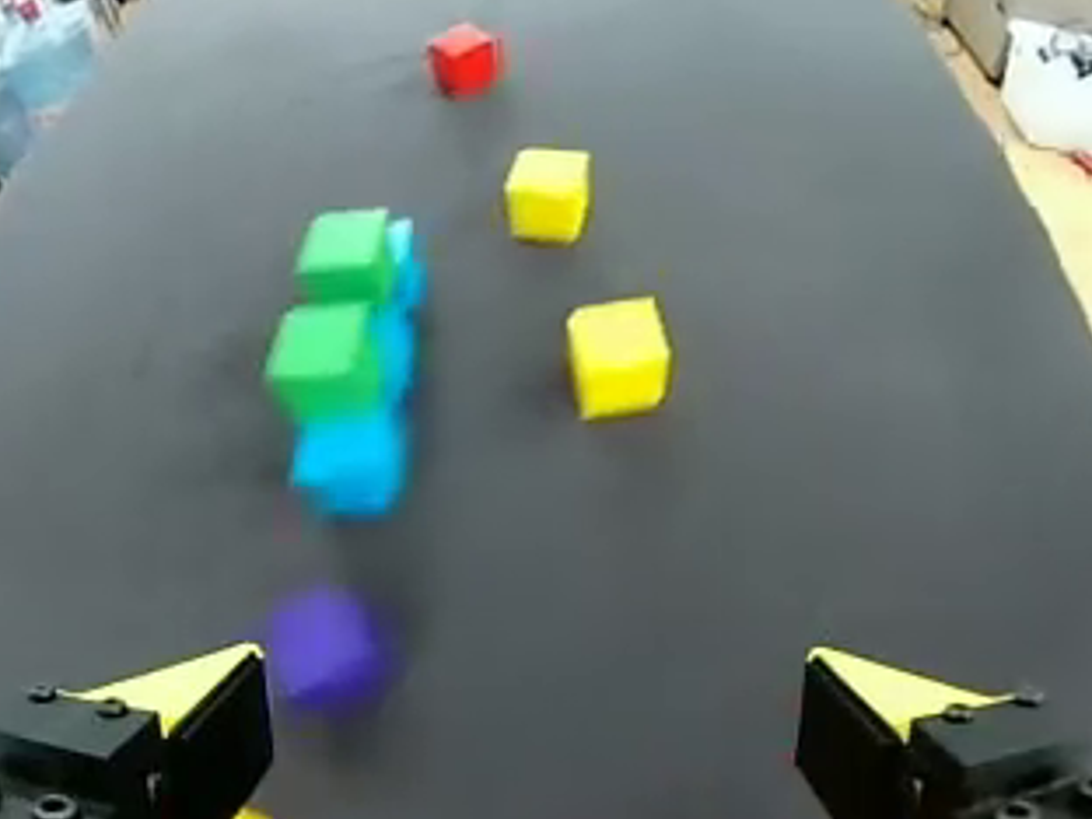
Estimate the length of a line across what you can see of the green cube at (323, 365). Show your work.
True size ≈ 3.9 cm
Edge pixels: (323, 306), (323, 418)
Apparent size = 418 − 306 = 112 px
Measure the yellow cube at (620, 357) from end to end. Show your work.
True size ≈ 4.3 cm
Edge pixels: (610, 302), (630, 412)
Apparent size = √((630 − 610)² + (412 − 302)²) = 112 px
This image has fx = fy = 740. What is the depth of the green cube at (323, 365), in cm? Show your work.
Distance from the camera = focal length × true size / apparent size = 740 × 3.9 / 112 = 25.8 cm
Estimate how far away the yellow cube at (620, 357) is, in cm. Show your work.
Distance from the camera = focal length × true size / apparent size = 740 × 4.3 / 112 = 28.4 cm
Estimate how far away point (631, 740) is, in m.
0.222
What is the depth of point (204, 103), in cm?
45.5
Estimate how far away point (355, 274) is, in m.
0.270
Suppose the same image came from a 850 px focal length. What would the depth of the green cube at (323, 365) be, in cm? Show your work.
Distance from the camera = focal length × true size / apparent size = 850 × 3.9 / 112 = 29.6 cm
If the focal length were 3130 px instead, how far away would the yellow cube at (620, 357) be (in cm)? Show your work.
Distance from the camera = focal length × true size / apparent size = 3130 × 4.3 / 112 = 120.2 cm
